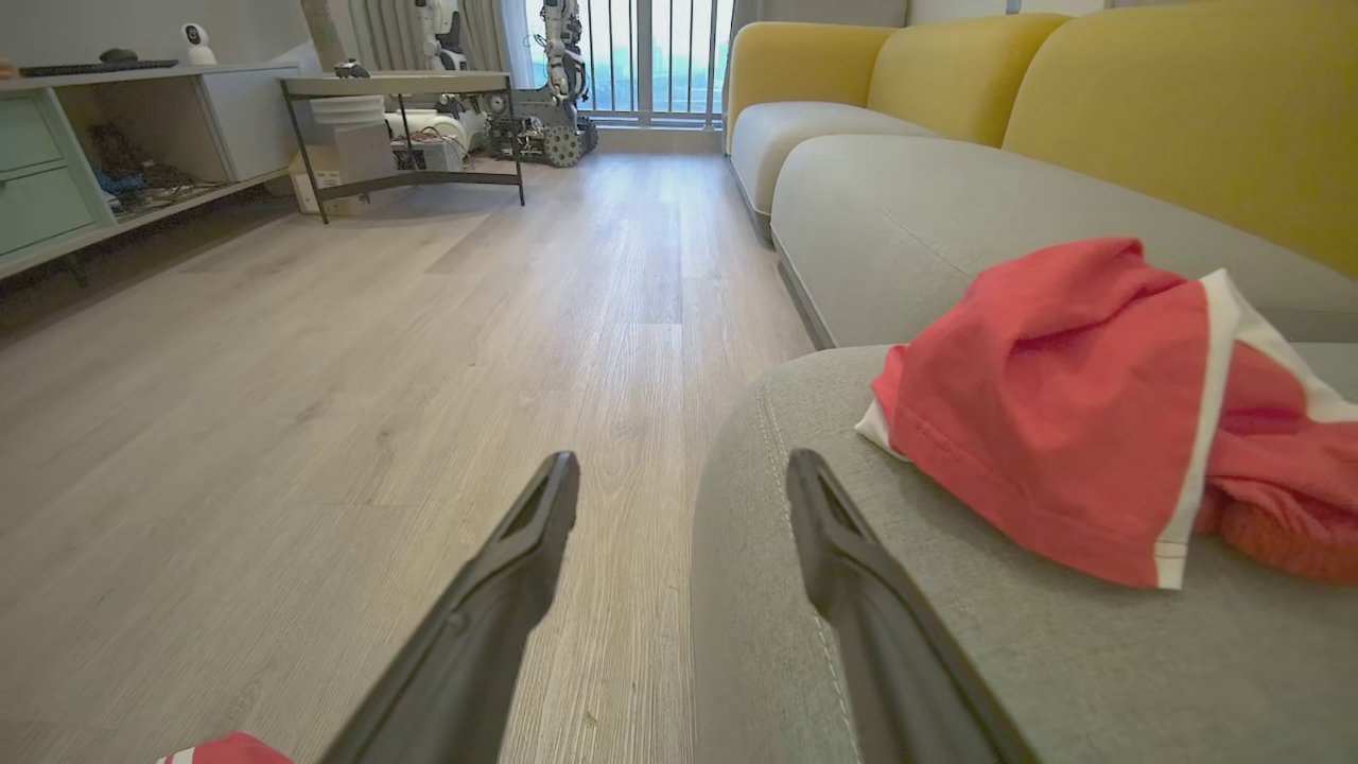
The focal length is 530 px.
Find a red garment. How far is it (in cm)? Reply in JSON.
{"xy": [1100, 401], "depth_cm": 18.0}
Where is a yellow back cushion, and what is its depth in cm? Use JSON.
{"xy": [1190, 99], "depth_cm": 84.9}
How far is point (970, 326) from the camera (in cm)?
20.5
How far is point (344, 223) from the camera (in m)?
1.911
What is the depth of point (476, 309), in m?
1.284
